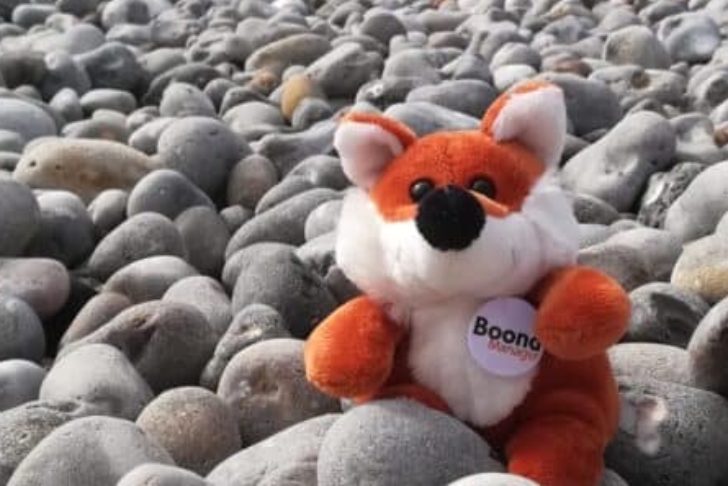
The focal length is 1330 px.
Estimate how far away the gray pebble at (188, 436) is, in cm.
49.6
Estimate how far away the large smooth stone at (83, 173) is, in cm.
79.1
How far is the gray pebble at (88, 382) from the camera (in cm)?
53.5
